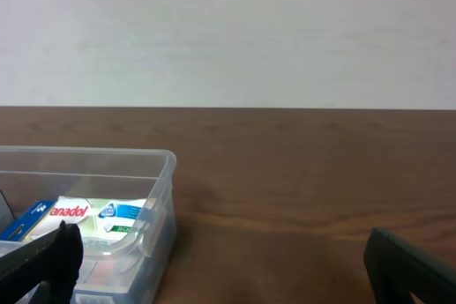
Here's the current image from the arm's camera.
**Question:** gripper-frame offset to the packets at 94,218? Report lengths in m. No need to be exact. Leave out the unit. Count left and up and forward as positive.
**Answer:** [+0.12, -0.11, +0.14]

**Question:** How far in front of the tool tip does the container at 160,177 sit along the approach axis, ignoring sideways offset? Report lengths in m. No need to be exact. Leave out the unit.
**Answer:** 0.15

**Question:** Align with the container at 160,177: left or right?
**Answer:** left

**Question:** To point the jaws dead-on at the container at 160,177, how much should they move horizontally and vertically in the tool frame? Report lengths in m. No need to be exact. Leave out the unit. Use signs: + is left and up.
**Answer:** [+0.06, -0.06]

